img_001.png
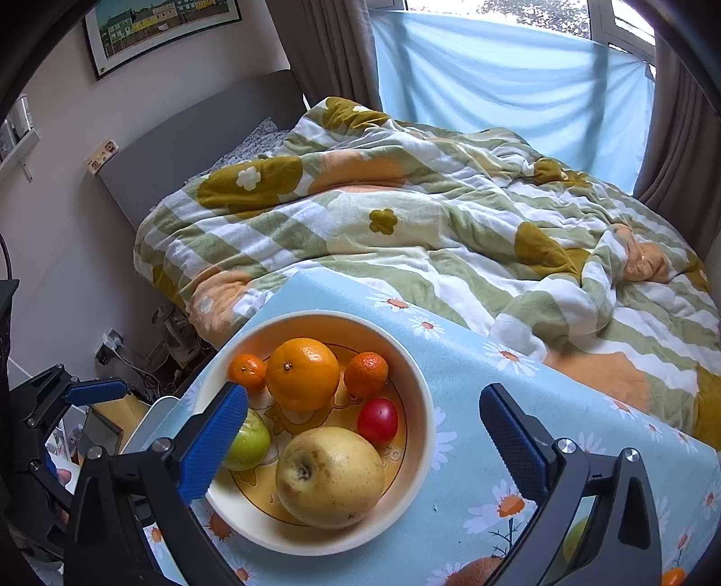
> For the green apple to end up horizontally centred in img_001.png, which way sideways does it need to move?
right
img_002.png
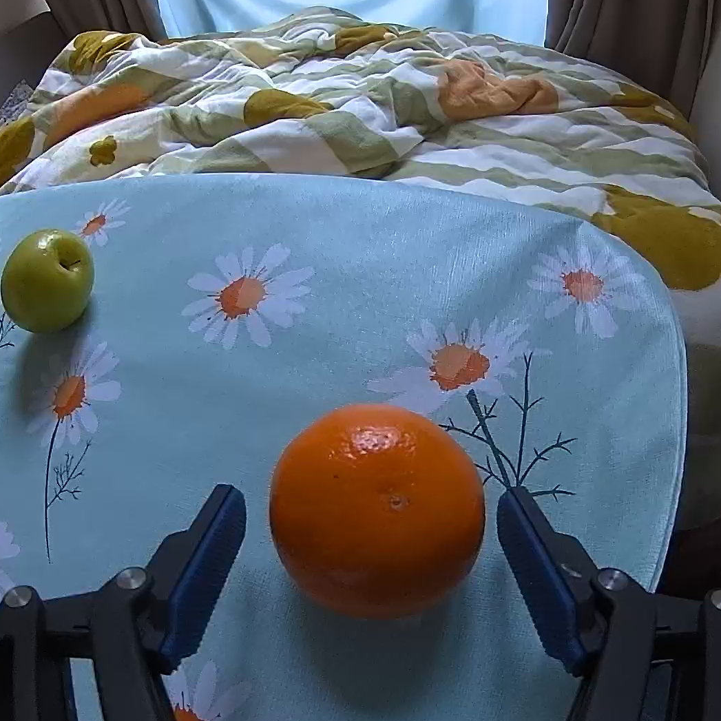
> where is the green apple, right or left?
left
